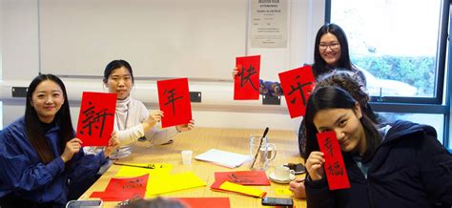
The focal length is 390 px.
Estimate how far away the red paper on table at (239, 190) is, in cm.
165.0
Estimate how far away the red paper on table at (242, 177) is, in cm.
180.9
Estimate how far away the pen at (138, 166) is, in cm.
196.8
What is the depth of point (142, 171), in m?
1.900
